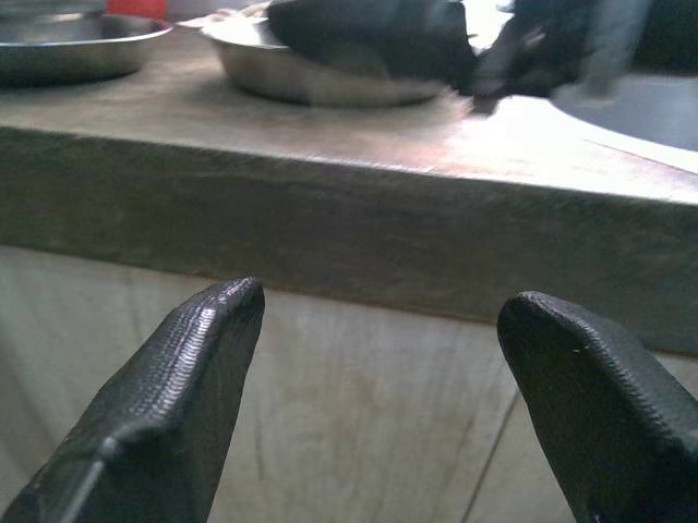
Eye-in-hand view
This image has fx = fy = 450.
[request] In this image, is pixel (444, 155) over 10 cm away from the camera? (yes/no)
[reply] yes
[request] Along the viewing direction, how far away is pixel (107, 59)?
[reply] 29.2 cm
[request] Is pixel (212, 458) nearer the camera than pixel (349, 277) is? (yes/no)
[reply] yes
[request] Distance of pixel (227, 134) from camera < 8.9 cm? (yes/no)
[reply] no
[request] Out of pixel (315, 423) and pixel (194, 197), which is closer in?
[reply] pixel (194, 197)
[request] Pixel (315, 423) and pixel (444, 155): distance?
[reply] 22.3 cm
[request] What's the spatial distance between pixel (212, 458) and pixel (349, 277)?
[reply] 15.9 cm
